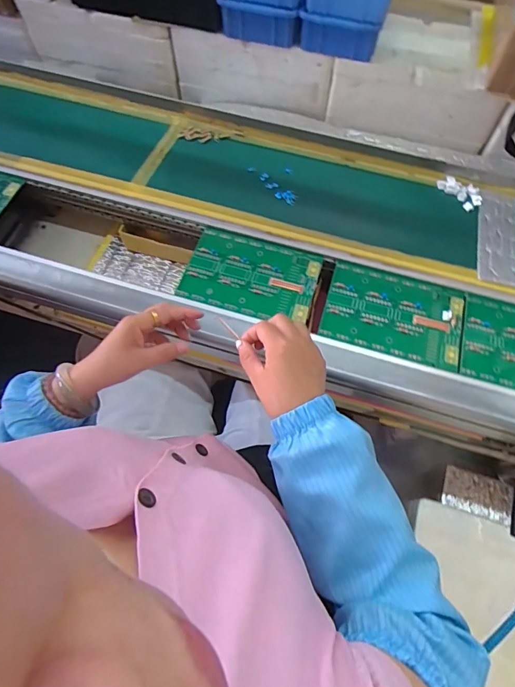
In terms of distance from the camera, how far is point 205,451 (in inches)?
17.51

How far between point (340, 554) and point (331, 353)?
219mm

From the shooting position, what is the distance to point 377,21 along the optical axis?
58.5 cm

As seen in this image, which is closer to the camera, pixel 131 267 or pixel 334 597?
pixel 334 597

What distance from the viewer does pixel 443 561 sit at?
0.619 m

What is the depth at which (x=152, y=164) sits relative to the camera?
2.117 feet

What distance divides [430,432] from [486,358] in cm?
14.5

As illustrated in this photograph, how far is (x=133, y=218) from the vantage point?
647 mm

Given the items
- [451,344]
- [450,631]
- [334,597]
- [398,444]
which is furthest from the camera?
[398,444]

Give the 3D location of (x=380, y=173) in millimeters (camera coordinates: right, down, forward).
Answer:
(200, -278, 643)

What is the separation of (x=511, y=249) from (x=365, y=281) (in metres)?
0.215

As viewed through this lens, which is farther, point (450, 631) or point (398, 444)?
point (398, 444)

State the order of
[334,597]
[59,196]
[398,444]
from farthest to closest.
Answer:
[398,444] → [59,196] → [334,597]

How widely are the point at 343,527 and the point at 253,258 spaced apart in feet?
1.198

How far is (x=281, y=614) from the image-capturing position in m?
0.254

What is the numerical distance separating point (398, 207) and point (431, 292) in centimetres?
15.2

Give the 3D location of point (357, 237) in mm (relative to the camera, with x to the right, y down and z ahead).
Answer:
(146, -156, 589)

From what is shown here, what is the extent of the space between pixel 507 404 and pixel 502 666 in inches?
14.23

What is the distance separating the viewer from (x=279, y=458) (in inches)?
15.28

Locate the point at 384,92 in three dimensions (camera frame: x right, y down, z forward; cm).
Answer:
(22.0, -43.6, 67.0)

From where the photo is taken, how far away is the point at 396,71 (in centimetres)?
63.4

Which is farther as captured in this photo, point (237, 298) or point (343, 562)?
point (237, 298)

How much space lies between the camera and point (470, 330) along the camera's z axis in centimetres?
53.2
